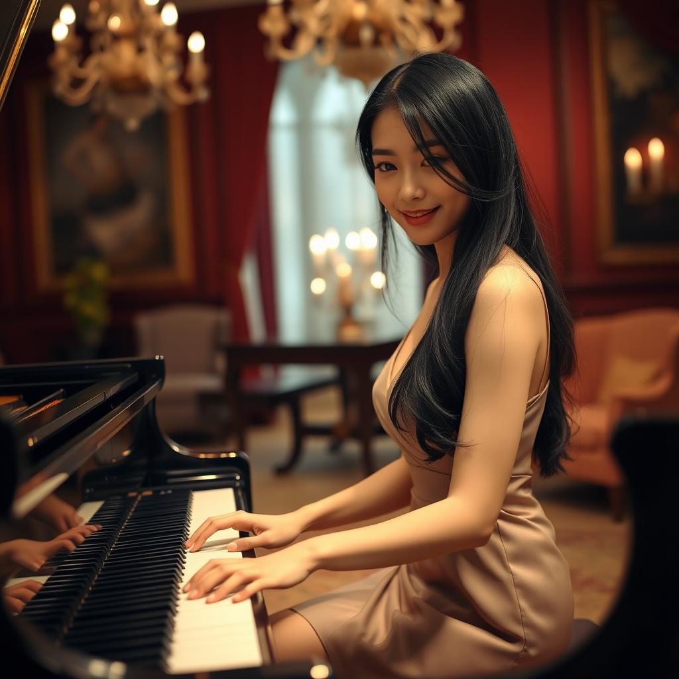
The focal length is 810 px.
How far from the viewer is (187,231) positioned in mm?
7992

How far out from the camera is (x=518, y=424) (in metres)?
1.34

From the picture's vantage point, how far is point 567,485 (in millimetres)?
5148

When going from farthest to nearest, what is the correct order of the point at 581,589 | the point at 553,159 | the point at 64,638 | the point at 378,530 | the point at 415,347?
1. the point at 553,159
2. the point at 581,589
3. the point at 415,347
4. the point at 378,530
5. the point at 64,638

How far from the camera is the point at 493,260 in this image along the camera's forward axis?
1446 millimetres

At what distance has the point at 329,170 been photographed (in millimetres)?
8031

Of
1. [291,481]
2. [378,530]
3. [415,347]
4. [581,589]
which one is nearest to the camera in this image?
[378,530]

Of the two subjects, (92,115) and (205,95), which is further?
(92,115)

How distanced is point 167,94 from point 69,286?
76.4 inches

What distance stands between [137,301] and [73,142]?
5.55ft

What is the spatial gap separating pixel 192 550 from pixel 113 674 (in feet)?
1.82

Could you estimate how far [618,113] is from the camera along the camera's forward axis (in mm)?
6887

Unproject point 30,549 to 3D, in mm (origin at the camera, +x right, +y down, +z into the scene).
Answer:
(-424, 288, 1114)

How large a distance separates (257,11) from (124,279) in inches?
113

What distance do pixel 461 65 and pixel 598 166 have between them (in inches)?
233

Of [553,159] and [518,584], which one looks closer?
[518,584]

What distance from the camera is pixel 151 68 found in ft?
16.5

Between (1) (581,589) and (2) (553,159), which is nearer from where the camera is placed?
(1) (581,589)

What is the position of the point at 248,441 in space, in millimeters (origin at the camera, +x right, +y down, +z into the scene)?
(-764, 853, 6797)

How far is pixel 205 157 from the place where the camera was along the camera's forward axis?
7938 mm

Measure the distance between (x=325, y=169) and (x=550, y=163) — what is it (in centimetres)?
218

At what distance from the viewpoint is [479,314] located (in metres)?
1.39

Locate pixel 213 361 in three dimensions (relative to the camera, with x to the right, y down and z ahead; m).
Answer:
(-1.15, 0.20, 7.39)
